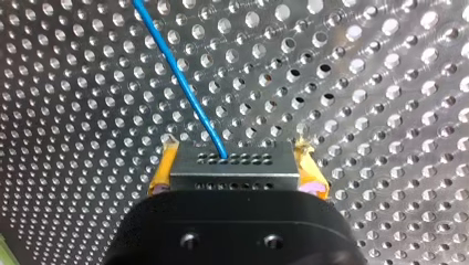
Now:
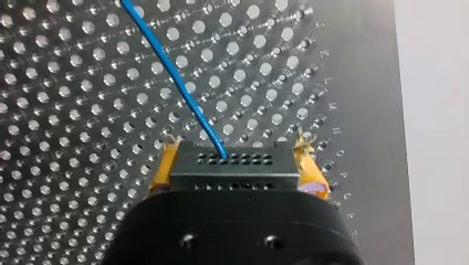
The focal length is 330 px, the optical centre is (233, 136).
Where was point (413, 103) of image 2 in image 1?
out of view
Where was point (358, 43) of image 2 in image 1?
out of view
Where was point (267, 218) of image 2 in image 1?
on the gripper
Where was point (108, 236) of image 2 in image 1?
[426, 171]
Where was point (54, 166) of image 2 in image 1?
[388, 60]
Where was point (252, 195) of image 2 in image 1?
on the gripper
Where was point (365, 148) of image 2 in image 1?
out of view
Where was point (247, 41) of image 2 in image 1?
out of view
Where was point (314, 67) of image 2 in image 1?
out of view
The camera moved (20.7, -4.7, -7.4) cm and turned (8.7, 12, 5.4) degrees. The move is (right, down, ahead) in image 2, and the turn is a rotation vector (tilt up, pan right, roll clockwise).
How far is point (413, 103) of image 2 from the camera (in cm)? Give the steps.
Match in image 1: out of view, so can't triangulate
Estimated depth ≈ 25.0 cm
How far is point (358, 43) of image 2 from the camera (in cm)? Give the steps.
Match in image 1: out of view, so can't triangulate
Estimated depth ≈ 23.6 cm
